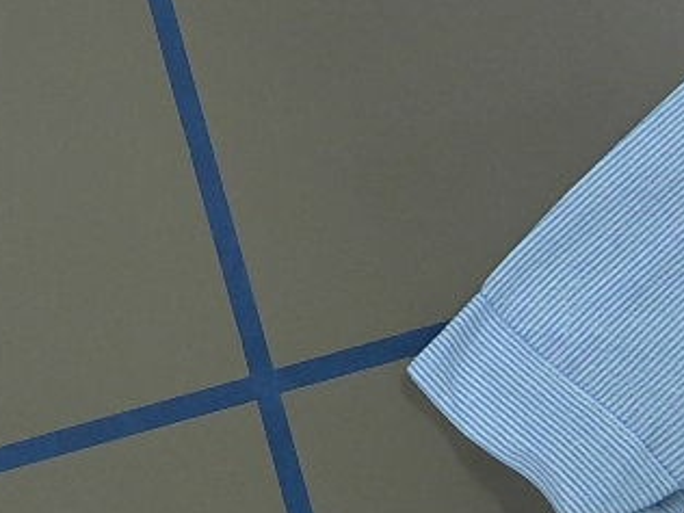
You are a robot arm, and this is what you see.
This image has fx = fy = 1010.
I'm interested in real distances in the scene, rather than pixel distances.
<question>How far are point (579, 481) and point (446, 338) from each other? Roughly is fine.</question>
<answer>7cm</answer>
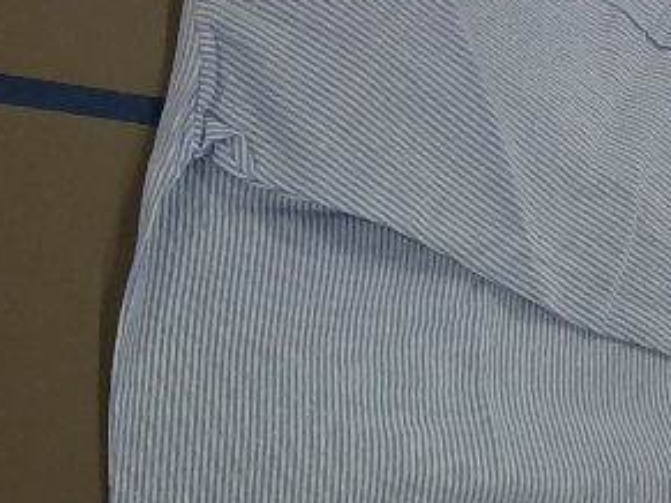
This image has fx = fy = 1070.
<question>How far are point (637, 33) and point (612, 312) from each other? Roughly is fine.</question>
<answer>11cm</answer>
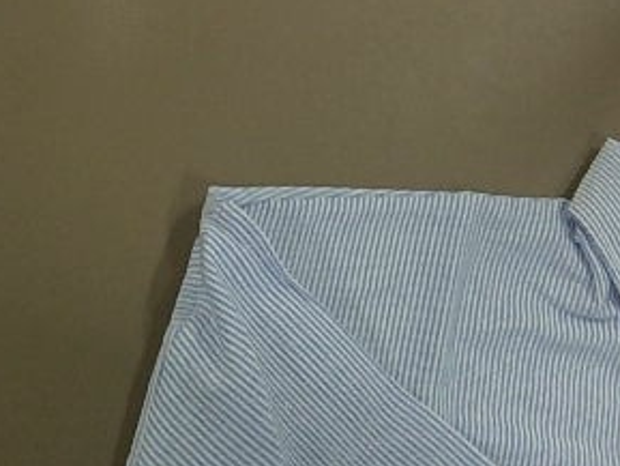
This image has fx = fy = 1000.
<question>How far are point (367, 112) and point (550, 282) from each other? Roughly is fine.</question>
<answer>10cm</answer>
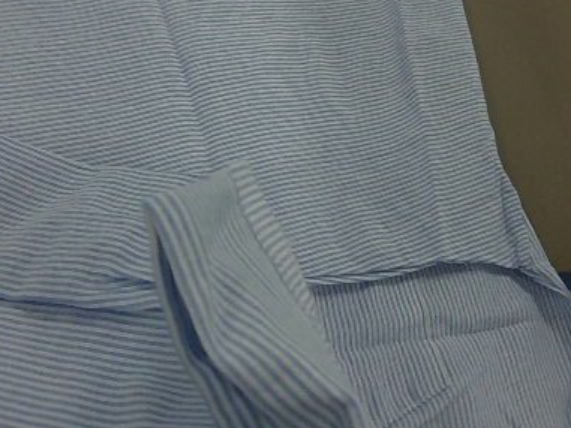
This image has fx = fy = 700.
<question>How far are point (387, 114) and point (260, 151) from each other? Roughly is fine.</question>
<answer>8cm</answer>
